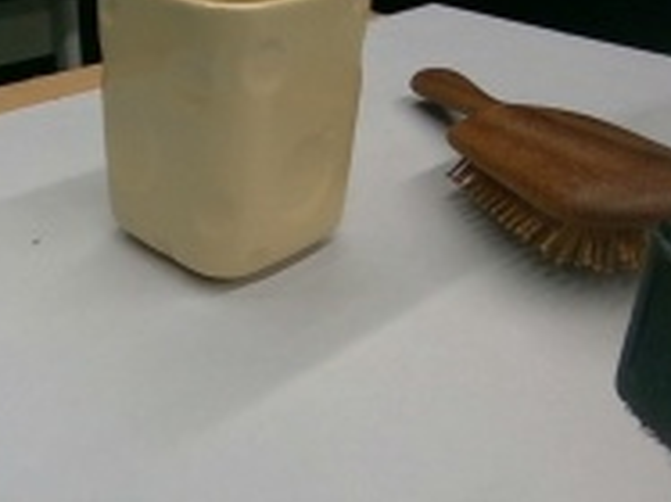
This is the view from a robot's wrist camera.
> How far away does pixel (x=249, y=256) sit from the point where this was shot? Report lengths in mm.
296 mm.
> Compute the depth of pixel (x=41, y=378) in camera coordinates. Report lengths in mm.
244 mm.
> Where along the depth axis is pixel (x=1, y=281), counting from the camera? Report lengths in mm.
292 mm.
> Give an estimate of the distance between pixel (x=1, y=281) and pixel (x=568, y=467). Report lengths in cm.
21.1 cm.
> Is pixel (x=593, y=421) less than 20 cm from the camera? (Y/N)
N.
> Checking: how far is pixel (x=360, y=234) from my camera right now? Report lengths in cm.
35.6 cm.
